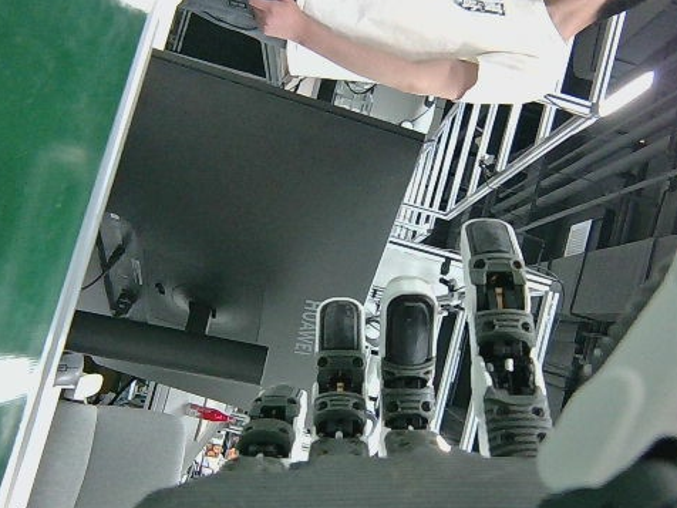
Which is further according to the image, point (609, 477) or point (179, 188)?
point (179, 188)

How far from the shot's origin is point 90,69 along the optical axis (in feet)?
0.648

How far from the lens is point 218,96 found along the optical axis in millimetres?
499

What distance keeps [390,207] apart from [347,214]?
0.126ft

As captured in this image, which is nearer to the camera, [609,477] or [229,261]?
[609,477]

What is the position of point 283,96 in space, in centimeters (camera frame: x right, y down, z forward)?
(-4.0, -11.5, 49.0)

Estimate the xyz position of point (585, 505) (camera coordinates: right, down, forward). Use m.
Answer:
(0.026, 0.027, 0.069)

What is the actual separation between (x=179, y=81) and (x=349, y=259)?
20.5cm

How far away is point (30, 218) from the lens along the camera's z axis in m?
0.180

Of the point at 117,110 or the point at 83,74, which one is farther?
the point at 117,110

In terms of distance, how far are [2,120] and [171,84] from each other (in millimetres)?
368

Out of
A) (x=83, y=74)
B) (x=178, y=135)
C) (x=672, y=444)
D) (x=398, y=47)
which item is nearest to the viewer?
(x=672, y=444)

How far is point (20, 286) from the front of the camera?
0.610 feet

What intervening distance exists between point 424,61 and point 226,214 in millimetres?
957

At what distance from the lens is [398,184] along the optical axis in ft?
1.702

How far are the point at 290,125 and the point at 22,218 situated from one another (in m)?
0.344

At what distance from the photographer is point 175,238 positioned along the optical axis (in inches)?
24.67

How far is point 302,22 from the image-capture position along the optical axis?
1.360 meters

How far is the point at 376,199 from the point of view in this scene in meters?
0.535

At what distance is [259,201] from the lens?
0.565 metres

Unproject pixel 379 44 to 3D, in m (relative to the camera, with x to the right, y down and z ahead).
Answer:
(0.085, -0.436, 1.402)

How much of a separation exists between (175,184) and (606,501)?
1.774ft

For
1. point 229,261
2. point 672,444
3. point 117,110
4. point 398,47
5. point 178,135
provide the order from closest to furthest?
point 672,444, point 117,110, point 178,135, point 229,261, point 398,47
